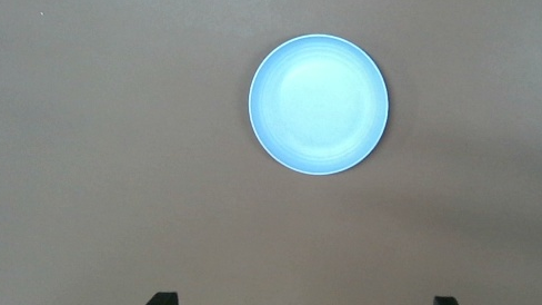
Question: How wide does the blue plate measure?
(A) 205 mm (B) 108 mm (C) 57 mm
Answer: (A) 205 mm

